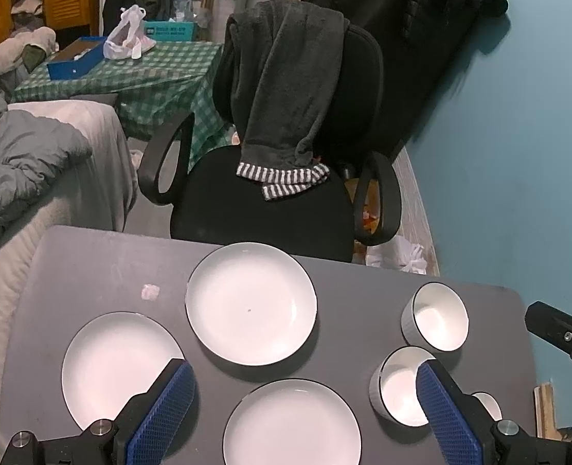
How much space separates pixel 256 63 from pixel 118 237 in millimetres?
533

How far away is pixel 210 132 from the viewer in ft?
4.569

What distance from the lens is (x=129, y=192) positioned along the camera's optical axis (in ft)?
3.884

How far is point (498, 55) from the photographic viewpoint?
24.99 inches

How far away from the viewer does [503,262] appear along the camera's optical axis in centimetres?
61.1

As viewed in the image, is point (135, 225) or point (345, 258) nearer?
point (345, 258)

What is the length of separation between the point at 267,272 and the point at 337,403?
0.198 metres

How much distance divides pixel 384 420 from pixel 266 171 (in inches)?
25.90

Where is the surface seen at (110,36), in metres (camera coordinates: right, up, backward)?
(-0.879, 1.014, -1.182)

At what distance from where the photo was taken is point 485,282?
662 millimetres

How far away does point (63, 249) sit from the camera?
15.63 inches

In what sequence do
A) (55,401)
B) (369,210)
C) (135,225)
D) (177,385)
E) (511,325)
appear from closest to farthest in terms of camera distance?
(177,385), (55,401), (511,325), (369,210), (135,225)

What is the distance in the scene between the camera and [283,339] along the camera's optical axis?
0.389 m

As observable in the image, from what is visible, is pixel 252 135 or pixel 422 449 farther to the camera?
pixel 252 135

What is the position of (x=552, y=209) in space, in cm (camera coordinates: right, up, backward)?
(54.2, 7.1, -48.0)

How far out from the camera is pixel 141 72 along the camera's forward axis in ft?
3.932

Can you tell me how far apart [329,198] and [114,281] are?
0.595 meters

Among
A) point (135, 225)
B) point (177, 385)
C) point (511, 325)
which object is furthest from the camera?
point (135, 225)

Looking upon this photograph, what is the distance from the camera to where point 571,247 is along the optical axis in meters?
0.421

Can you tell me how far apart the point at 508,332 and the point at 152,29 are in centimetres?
206.3

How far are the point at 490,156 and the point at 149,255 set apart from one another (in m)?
0.809

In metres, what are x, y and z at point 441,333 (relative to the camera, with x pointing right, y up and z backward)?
(0.246, -0.154, -0.437)

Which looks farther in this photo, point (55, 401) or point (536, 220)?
point (536, 220)
